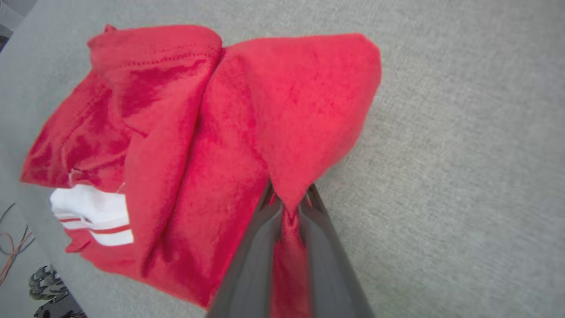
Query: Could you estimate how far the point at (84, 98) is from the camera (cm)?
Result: The point at (84, 98) sits about 14.8 centimeters away.
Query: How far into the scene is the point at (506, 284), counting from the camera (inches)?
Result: The camera is 3.8 inches from the point at (506, 284).
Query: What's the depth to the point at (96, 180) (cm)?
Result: It's roughly 14.9 centimeters from the lens.
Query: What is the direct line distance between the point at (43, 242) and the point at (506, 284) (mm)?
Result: Best guess: 357 millimeters.
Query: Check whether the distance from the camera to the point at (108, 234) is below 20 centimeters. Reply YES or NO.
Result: YES
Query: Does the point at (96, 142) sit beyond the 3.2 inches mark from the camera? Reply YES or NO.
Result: YES
